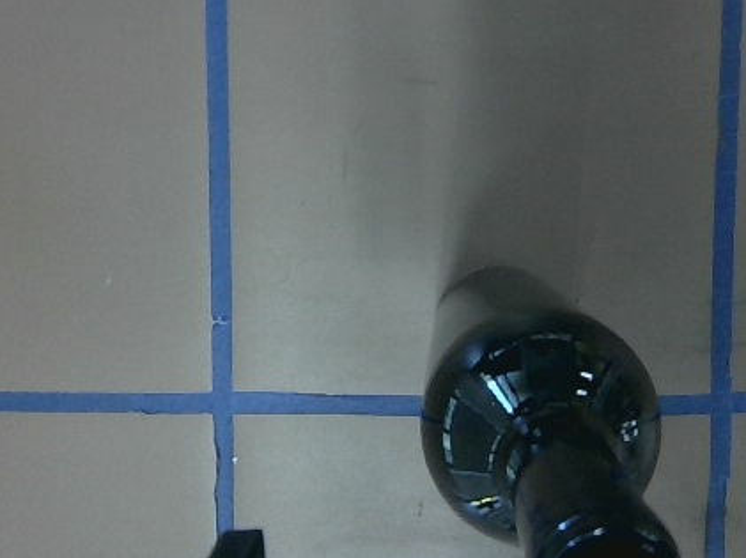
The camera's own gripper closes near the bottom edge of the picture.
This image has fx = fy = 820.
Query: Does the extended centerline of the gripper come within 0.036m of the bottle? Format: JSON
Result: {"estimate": true}
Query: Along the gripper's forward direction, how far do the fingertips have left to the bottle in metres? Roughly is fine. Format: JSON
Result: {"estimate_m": 0.06}
